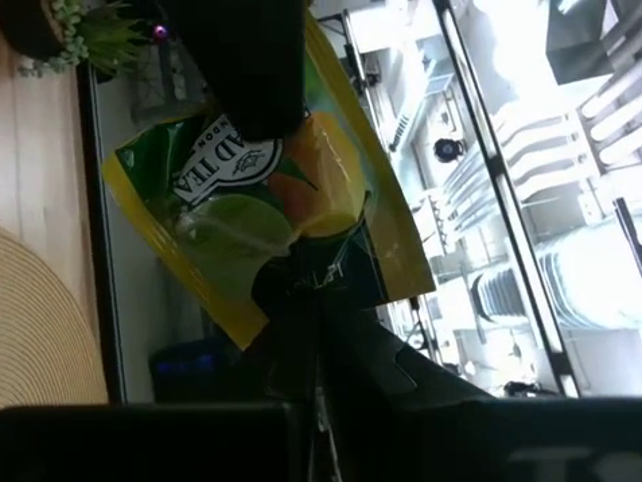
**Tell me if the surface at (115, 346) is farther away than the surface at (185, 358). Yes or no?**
no

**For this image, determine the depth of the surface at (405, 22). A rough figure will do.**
The camera is 4.4 meters from the surface at (405, 22).

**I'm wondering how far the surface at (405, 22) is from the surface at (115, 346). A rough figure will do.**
That's roughly 4.6 meters.

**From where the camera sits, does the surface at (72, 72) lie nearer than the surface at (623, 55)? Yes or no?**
yes

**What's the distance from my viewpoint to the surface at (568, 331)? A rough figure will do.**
I'd say 3.0 meters.

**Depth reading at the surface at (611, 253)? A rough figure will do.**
2.6 meters.

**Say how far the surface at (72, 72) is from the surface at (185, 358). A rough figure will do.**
About 2.4 meters apart.

